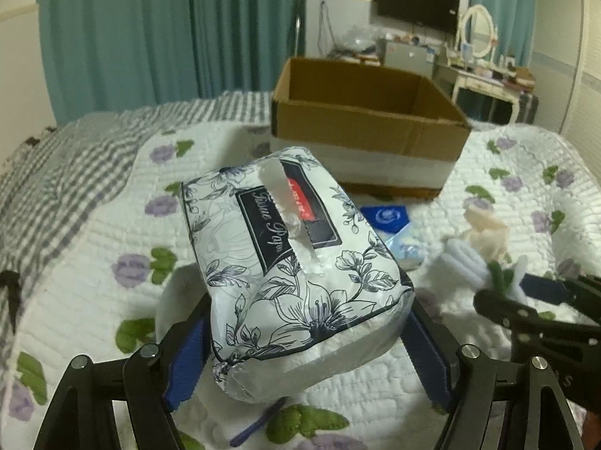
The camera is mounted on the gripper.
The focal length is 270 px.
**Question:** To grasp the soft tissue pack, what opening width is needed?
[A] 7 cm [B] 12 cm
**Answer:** A

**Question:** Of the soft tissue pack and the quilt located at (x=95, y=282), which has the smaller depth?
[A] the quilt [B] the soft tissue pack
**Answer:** B

